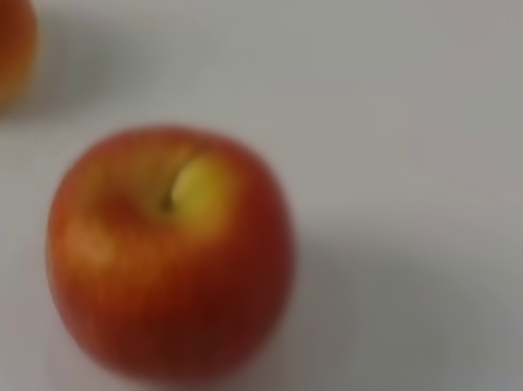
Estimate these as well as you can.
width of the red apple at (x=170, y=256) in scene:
74mm
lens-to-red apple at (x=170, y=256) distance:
365mm
